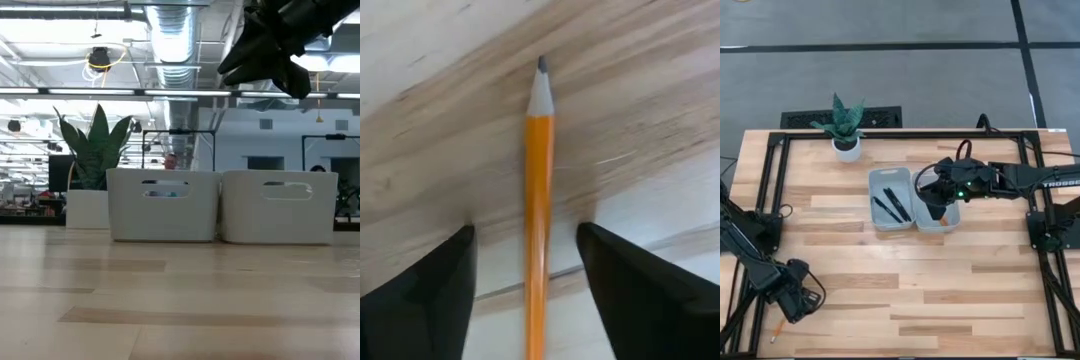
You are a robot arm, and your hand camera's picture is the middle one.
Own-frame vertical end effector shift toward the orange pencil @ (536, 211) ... Up
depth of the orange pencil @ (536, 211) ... 10cm
